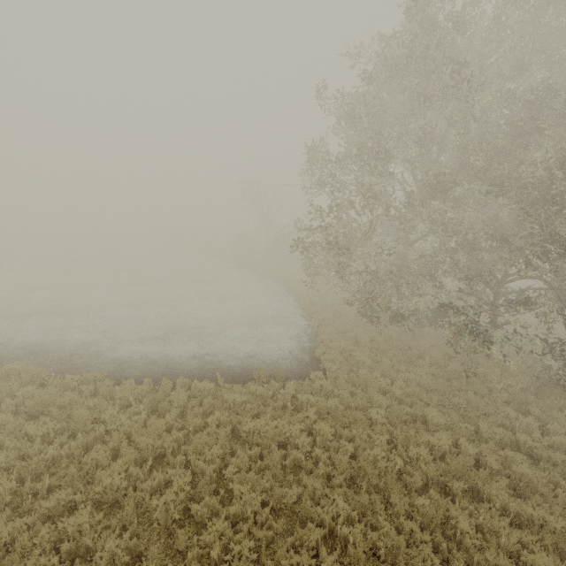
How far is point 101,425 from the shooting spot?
294 inches

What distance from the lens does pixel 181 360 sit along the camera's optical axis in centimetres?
1154

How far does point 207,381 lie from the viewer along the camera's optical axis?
9.41m

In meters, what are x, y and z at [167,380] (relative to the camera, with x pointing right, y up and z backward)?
(-3.76, -3.18, -9.22)

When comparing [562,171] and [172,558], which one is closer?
[172,558]

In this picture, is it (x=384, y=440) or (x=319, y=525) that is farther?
(x=384, y=440)

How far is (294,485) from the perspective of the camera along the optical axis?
6.12 meters

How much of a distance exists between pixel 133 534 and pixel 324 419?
550cm

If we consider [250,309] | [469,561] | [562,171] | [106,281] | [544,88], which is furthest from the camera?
[106,281]

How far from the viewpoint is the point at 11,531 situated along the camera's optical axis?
470 cm

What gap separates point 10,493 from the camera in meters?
5.64

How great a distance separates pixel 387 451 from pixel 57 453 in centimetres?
810

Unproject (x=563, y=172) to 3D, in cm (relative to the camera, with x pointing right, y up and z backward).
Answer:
(856, 338, -862)

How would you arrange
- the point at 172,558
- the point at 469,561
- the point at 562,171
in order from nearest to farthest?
the point at 172,558 → the point at 469,561 → the point at 562,171

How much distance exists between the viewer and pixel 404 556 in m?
5.14

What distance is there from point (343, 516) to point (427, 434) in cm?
400

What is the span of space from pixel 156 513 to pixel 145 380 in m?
5.08

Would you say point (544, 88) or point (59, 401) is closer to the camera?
point (59, 401)

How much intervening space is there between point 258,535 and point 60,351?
10517 mm

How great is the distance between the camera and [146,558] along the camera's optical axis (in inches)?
192
